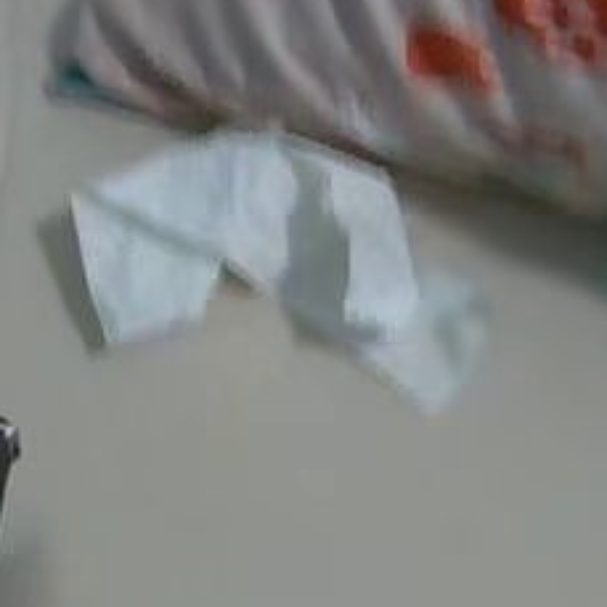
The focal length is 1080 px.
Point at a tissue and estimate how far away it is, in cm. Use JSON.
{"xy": [263, 253], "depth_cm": 35.0}
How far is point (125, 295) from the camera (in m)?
0.345
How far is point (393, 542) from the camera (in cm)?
31.6
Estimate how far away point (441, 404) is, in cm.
33.4
